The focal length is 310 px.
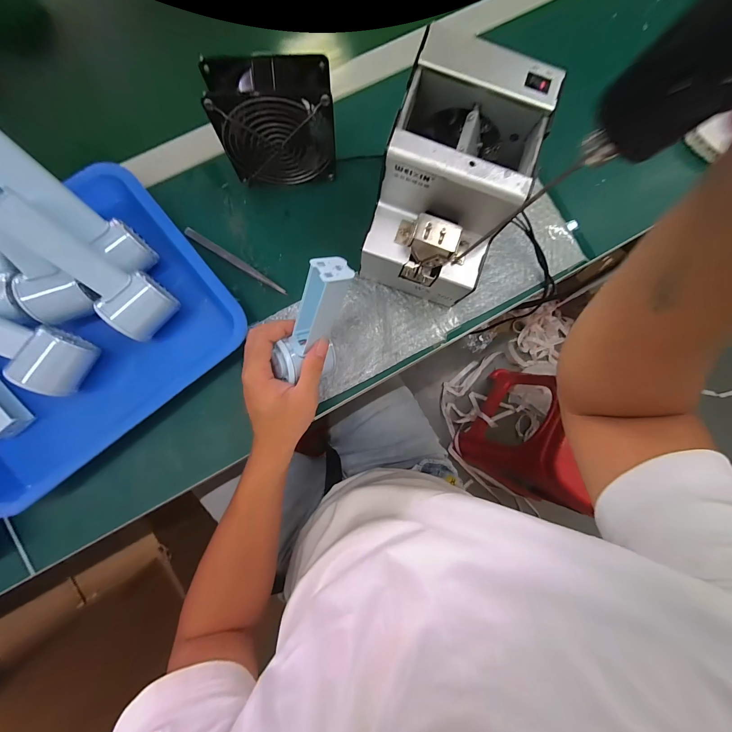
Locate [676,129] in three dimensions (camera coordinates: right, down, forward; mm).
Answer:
(114, -87, 113)

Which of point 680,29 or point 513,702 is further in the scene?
point 513,702

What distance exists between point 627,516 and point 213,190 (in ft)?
1.710

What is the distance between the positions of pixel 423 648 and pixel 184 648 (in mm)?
249

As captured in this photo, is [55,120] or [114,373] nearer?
[114,373]

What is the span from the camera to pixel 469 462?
3.559ft

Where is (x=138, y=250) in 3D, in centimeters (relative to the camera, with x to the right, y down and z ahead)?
(-24.3, -12.3, 33.1)

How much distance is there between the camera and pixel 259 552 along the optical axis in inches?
12.99

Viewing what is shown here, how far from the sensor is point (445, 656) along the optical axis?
19.5cm

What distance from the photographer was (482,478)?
3.541ft

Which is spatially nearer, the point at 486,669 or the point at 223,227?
the point at 486,669

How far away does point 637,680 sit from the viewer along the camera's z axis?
15.2 cm

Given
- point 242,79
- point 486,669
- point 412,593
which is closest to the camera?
point 486,669

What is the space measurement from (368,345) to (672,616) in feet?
1.005

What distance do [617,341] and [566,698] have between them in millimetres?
201

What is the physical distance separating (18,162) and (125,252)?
0.093m

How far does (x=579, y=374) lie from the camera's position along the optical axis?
0.240m

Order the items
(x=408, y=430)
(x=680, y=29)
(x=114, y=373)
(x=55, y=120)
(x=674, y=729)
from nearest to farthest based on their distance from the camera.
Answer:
(x=680, y=29) → (x=674, y=729) → (x=114, y=373) → (x=408, y=430) → (x=55, y=120)

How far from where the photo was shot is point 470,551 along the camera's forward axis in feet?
0.850

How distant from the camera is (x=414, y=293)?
38.5 cm

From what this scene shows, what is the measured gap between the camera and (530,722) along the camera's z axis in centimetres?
15.2

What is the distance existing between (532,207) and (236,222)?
38.4 centimetres

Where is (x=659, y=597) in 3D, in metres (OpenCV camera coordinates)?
(0.163, 0.128, 0.171)
